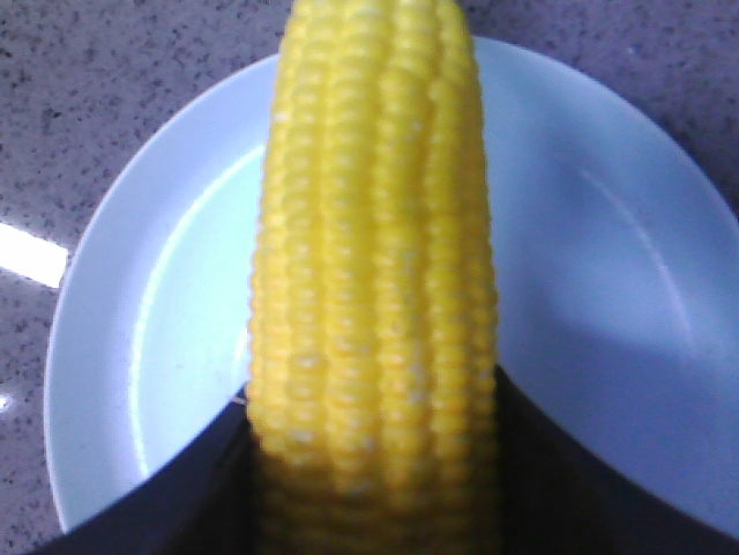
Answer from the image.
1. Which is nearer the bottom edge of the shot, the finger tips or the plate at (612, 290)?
the finger tips
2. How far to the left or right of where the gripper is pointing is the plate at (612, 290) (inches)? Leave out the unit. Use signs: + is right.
2.3
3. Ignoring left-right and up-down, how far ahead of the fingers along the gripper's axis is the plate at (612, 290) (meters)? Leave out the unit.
0.034
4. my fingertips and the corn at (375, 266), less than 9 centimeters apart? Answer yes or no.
yes
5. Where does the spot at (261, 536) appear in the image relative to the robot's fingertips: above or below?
below
